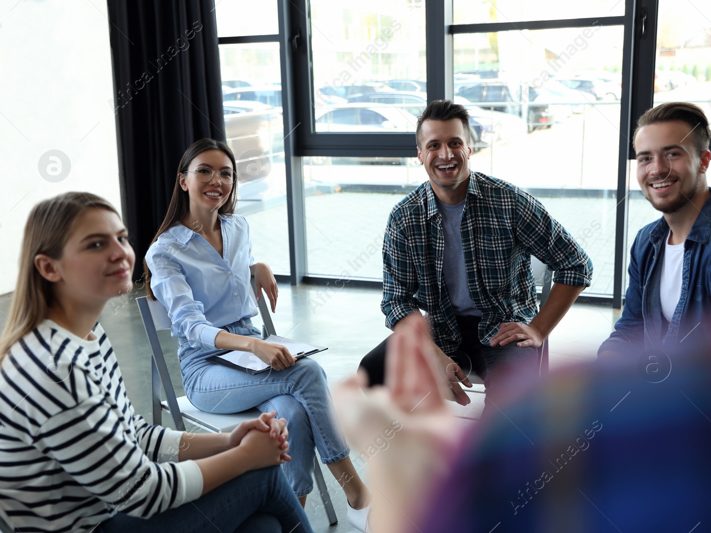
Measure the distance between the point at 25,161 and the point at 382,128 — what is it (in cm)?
243

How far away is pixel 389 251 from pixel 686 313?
0.98m

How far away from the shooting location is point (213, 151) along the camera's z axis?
7.61 feet

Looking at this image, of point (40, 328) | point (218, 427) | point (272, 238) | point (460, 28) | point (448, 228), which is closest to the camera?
point (40, 328)

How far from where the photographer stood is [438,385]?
0.52m

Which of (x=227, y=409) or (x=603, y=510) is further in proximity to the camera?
(x=227, y=409)

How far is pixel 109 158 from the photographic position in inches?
201

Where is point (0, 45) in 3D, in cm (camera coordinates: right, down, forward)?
(-231, -144, 449)

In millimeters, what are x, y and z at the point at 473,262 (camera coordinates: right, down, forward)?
(385, -13, 2254)

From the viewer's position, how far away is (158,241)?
2.21 m

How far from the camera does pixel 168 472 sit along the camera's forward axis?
128cm

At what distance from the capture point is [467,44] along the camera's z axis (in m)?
4.24

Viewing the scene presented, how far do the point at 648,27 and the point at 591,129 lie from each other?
2.01ft

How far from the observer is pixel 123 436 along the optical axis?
1221mm

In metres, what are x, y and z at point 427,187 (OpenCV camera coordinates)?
(0.25, -0.27, 2.36)

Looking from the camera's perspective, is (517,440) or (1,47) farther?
(1,47)

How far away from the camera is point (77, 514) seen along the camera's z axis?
1.22 meters

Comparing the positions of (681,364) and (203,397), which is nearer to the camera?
(681,364)

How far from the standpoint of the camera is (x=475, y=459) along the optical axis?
1.75ft

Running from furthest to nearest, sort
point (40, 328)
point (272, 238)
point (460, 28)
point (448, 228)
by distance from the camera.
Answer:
1. point (272, 238)
2. point (460, 28)
3. point (448, 228)
4. point (40, 328)

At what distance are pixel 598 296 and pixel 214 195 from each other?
9.16 feet

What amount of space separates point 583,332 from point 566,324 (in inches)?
6.7

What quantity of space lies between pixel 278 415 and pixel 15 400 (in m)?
0.89
